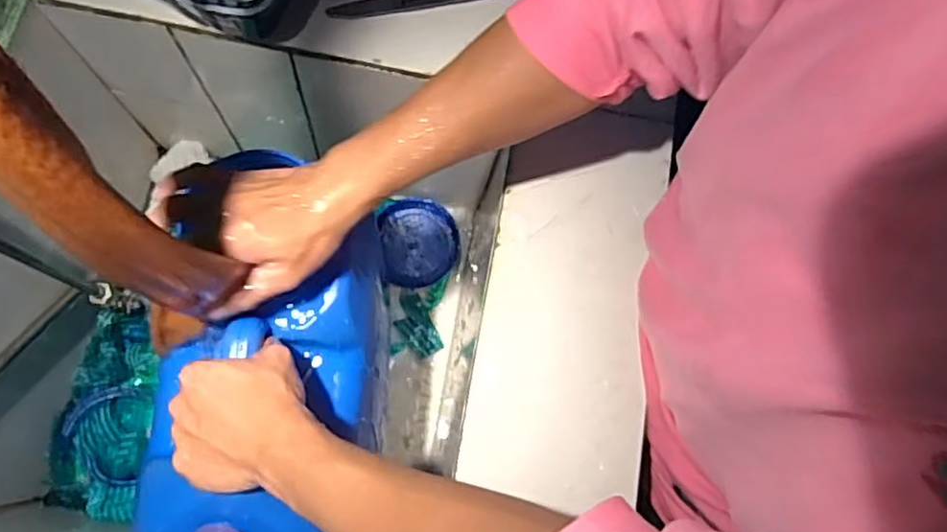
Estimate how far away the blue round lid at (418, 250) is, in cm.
91.8
